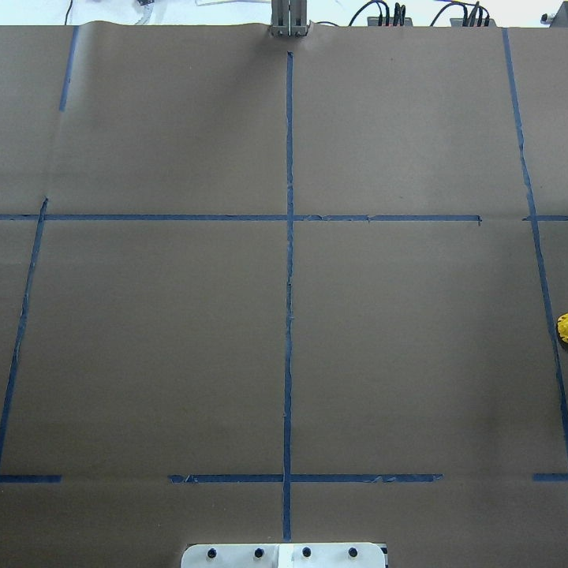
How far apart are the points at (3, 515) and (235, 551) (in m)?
0.316
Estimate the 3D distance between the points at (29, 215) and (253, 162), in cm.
37.5
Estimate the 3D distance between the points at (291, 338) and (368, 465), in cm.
21.1
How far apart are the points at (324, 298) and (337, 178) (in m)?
0.214
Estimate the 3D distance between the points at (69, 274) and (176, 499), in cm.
37.8
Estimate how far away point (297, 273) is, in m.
0.862
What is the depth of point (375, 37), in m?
1.031
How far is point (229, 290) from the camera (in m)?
0.853
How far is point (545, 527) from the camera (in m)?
0.736
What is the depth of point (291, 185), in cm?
92.1
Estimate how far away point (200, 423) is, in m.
0.783
